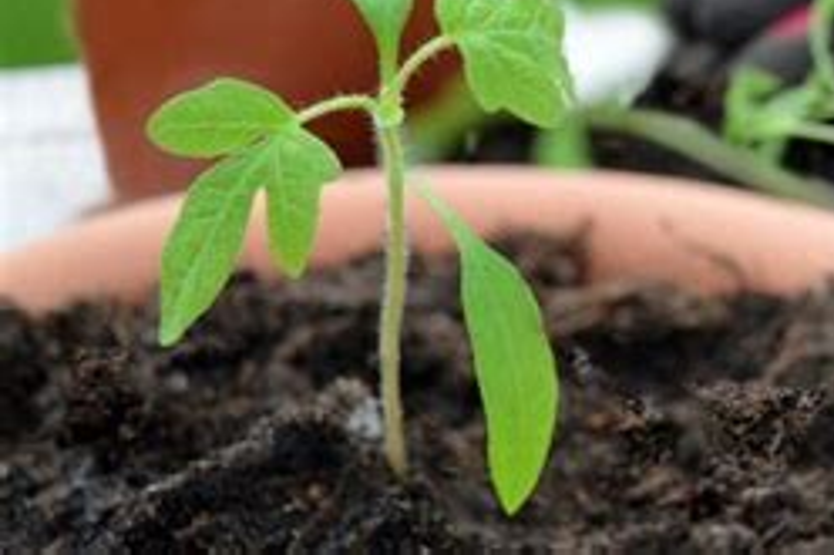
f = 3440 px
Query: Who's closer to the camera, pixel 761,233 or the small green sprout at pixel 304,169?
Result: small green sprout at pixel 304,169
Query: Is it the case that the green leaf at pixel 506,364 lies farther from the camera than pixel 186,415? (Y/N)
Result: N.
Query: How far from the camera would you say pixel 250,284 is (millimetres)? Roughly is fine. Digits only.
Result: 534
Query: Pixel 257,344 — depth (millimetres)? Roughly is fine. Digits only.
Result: 524
